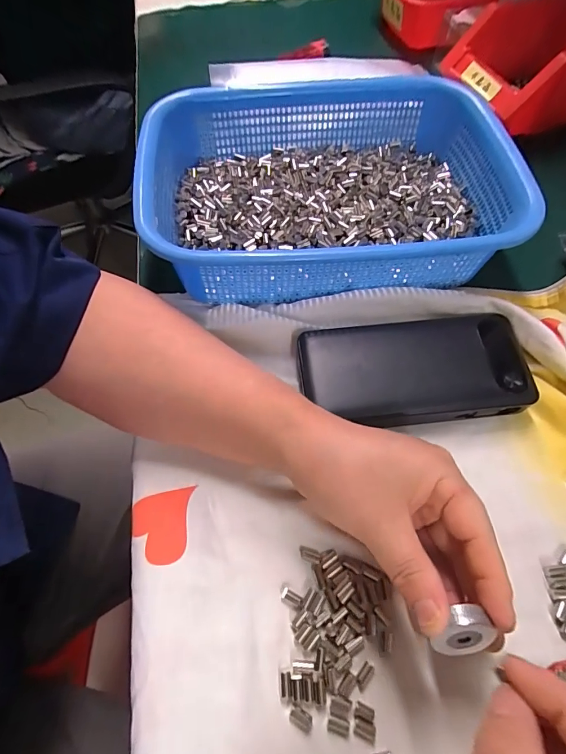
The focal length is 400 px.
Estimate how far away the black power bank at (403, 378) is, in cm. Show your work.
Edges: (299, 384), (526, 362)
Real size ≈ 16.3 cm
Apparent size = √((526 − 299)² + (384 − 362)²) = 228 px
Distance = focal length × real size / apparent size = 400 × 16.3 / 228 = 28.6 cm
